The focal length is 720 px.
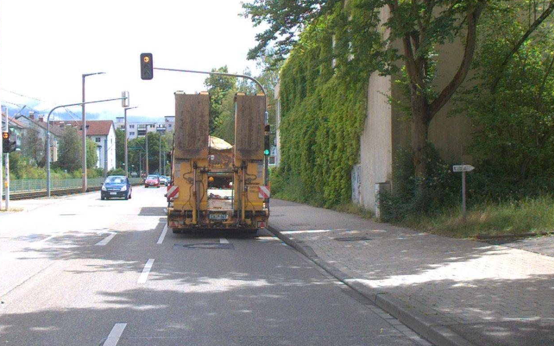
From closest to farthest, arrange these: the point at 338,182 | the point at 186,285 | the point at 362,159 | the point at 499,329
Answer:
the point at 499,329, the point at 186,285, the point at 362,159, the point at 338,182

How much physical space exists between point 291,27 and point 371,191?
23.2 ft

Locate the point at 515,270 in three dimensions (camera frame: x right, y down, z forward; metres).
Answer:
(3.49, 1.35, 10.72)

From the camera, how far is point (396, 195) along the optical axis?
20.3 metres

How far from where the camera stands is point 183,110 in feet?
56.2

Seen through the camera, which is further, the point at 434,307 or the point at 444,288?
the point at 444,288

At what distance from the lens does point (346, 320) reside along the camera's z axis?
789cm

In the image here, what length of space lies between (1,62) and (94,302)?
23.6 meters

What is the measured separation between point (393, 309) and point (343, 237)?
8.42m

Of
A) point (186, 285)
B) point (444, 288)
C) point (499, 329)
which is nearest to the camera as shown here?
point (499, 329)

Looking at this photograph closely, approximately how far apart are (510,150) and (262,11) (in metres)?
8.08

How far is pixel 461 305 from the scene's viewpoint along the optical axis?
324 inches

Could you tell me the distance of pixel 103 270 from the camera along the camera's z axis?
11890 millimetres

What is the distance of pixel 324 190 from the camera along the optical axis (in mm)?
30772

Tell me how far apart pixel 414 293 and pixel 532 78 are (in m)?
11.6

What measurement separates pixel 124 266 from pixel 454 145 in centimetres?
1199

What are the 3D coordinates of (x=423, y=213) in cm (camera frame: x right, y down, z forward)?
(379, 99, 1888)

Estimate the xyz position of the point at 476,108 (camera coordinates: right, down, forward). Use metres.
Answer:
(5.38, -1.65, 19.68)

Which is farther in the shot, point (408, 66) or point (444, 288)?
point (408, 66)

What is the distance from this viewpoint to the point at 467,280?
10.1 metres

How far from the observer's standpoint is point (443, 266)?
457 inches

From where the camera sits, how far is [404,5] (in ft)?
53.0

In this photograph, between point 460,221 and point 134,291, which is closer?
point 134,291
